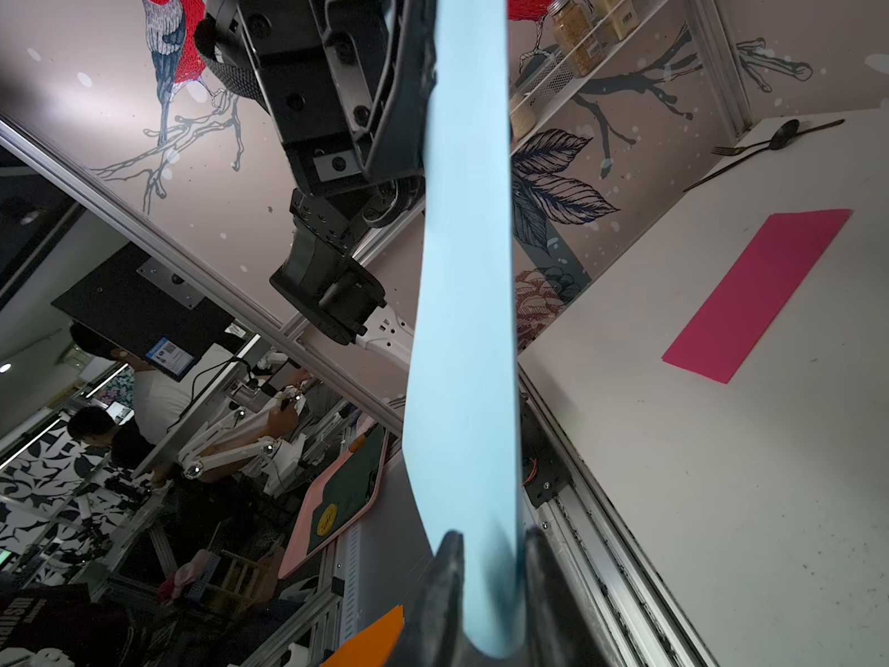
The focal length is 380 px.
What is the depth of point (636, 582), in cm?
41.5
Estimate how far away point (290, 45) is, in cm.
13.6
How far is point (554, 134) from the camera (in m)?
0.777
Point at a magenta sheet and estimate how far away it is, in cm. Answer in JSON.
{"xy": [727, 327], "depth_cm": 54.0}
